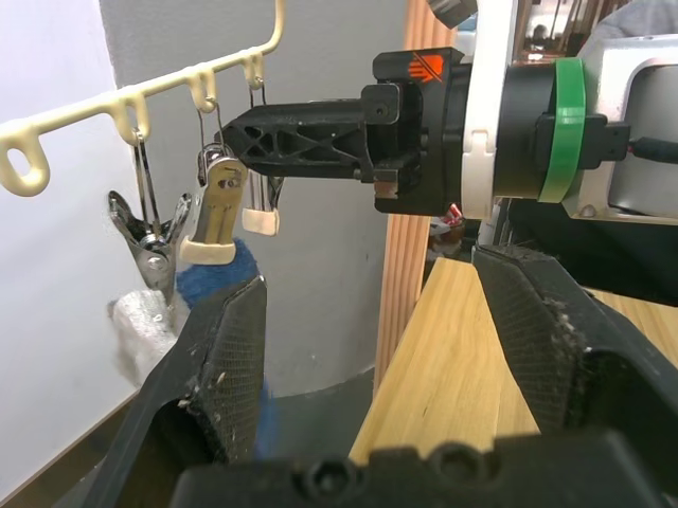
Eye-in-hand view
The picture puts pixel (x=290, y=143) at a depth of six inches.
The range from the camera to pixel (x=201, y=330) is three inches.
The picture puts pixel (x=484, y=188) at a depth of six inches.
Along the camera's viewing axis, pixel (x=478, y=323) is sixteen inches out.
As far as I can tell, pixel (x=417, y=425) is twelve inches from the camera.
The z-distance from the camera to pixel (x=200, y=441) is three inches.
